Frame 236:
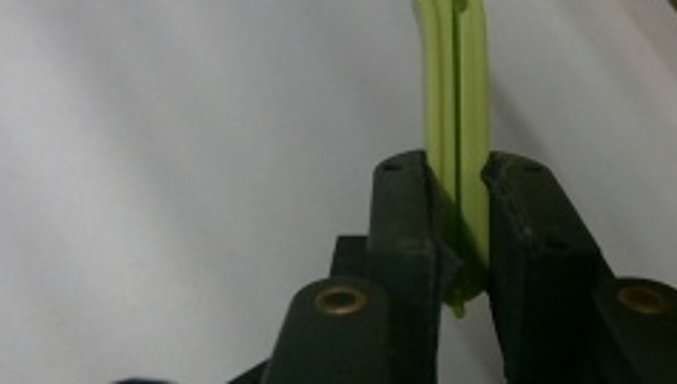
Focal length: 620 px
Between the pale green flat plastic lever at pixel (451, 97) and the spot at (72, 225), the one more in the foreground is the pale green flat plastic lever at pixel (451, 97).
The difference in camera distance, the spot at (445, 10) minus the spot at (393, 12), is -8 centimetres.
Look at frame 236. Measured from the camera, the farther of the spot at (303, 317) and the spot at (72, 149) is the spot at (72, 149).
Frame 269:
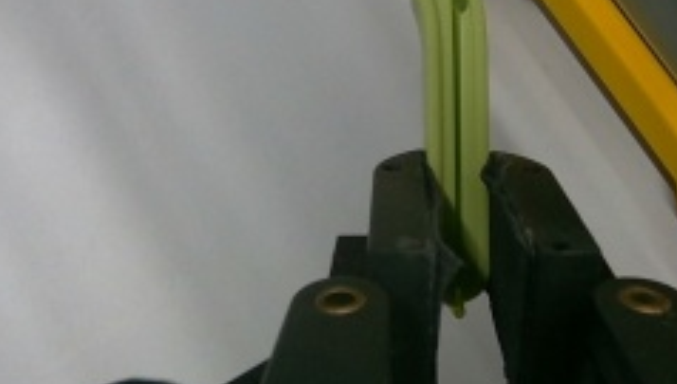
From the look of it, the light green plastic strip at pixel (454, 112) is 8 centimetres from the camera.
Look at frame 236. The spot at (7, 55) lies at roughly 16 centimetres from the camera.
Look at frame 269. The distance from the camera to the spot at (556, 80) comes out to 20 centimetres.
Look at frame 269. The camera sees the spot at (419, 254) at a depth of 7 centimetres.
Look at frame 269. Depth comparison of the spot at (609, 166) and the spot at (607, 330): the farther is the spot at (609, 166).
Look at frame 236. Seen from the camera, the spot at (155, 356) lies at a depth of 15 centimetres.
